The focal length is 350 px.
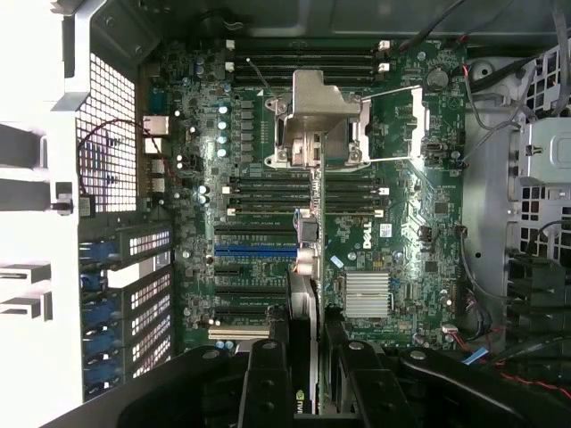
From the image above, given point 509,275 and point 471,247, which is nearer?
point 509,275

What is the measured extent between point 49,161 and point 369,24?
281 millimetres

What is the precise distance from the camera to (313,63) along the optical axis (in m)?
0.338

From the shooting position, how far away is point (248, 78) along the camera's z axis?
339 millimetres

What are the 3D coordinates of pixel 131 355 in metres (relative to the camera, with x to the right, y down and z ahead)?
(-0.114, 0.102, 0.259)

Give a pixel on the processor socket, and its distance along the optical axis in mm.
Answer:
(343,152), 340 mm

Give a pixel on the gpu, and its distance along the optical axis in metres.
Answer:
(304, 312), 0.143 metres

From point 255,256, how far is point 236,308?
0.057 meters

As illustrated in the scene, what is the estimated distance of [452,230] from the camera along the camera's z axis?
1.132ft

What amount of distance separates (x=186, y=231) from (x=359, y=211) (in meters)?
0.173

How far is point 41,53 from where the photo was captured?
0.366m

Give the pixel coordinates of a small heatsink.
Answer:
(368, 295)

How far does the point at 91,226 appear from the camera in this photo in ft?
0.772

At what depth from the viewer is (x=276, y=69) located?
33.8 centimetres

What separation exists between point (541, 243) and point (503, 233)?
0.126 ft

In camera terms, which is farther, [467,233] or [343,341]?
[467,233]

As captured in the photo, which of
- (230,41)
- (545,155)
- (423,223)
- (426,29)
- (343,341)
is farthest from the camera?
(423,223)

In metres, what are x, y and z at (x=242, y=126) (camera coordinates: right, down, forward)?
(-0.041, -0.089, 0.338)

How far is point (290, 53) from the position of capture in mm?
337

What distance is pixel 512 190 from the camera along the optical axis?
1.169 ft

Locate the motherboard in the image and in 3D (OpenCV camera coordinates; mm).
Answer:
(401, 222), at (115, 4, 345)
